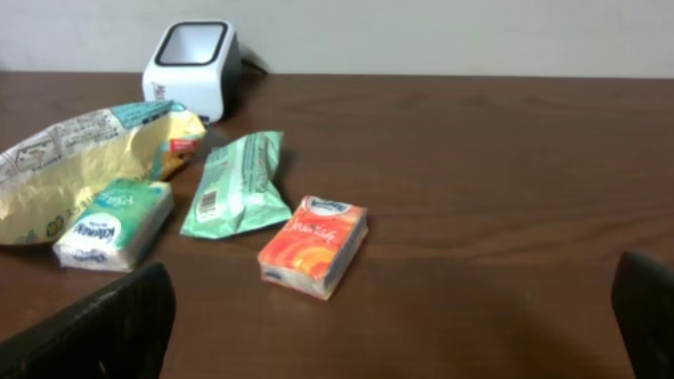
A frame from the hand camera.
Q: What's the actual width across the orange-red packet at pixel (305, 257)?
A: 2.1 in
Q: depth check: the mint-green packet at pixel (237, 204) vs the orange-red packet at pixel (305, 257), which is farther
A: the mint-green packet
